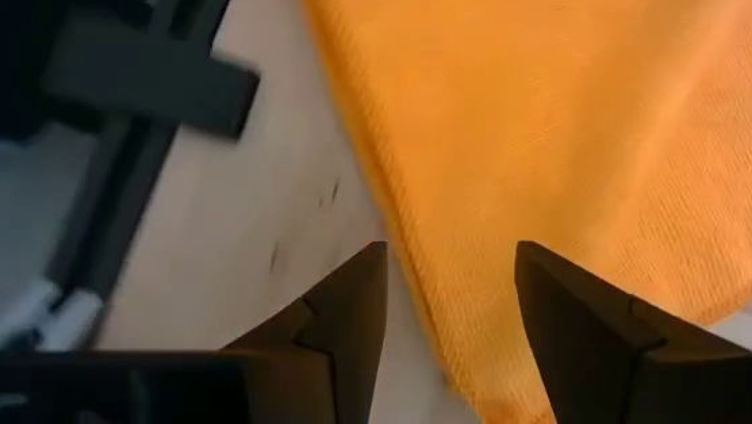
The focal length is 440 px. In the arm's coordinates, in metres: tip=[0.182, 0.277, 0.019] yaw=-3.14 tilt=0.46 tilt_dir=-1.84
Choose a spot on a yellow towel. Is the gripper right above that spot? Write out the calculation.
Yellow towel: pixel (593, 83)
Going straight down, the gripper lands at: (436, 248)
Gap right in the picture ≈ 0.061 m
Gap up in the picture ≈ 0.061 m
Picture right, in the arm's axes = (cos(yaw), sin(yaw)) = (cos(-3.14), sin(-3.14)) = (-1.000, -0.002)
Picture up, in the arm's axes = (-sin(yaw), cos(yaw)) = (0.002, -1.000)
Move = gap right × picture right + gap up × picture up = 0.061 × (-1.000, -0.002) + 0.061 × (0.002, -1.000) = (-0.061, -0.061) m
Target = tip + move = (0.182, 0.277) + (-0.061, -0.061) = (0.121, 0.216) m
Length of the move = √((-0.061)² + (-0.061)²) = 0.086 m
Lined up (within 0.02 m)? 0.086 ≥ 0.02, so no
